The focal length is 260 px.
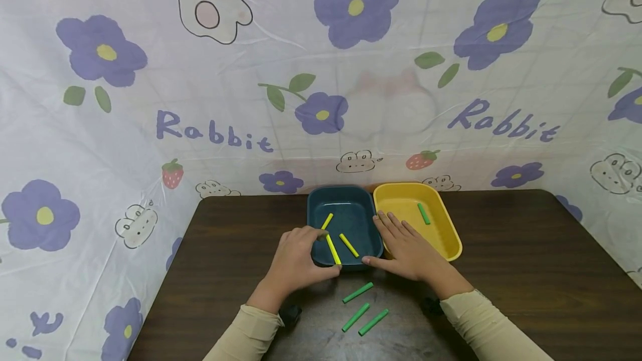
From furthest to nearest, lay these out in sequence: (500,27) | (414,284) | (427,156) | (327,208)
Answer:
1. (327,208)
2. (427,156)
3. (414,284)
4. (500,27)

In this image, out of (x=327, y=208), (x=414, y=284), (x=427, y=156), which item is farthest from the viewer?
(x=327, y=208)

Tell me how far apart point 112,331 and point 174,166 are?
38.4 centimetres

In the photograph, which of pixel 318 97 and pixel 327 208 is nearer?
pixel 318 97

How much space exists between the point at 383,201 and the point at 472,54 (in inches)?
17.20

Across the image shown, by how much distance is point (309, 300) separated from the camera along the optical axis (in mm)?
539

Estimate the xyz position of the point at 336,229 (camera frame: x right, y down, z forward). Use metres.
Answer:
(0.048, 0.139, 0.659)

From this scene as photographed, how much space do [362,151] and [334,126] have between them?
0.107 m

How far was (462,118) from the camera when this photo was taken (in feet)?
1.765

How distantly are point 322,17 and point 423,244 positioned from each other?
0.482 metres

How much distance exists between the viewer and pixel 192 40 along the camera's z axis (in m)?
0.417

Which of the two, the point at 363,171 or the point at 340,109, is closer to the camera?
the point at 340,109

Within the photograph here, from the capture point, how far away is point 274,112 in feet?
1.724

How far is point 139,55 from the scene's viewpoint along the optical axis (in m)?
0.444

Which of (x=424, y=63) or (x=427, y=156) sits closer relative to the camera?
(x=424, y=63)

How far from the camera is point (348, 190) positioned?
2.487 feet

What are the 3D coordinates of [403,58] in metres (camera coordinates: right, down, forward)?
(0.143, -0.223, 0.434)

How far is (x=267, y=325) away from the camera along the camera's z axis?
413 millimetres

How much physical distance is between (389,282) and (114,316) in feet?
1.711

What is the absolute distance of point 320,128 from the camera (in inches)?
21.66

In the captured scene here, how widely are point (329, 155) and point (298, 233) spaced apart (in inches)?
8.50

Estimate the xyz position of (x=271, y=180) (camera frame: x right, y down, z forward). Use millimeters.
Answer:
(-126, 1, 714)

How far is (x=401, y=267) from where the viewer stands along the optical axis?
494mm
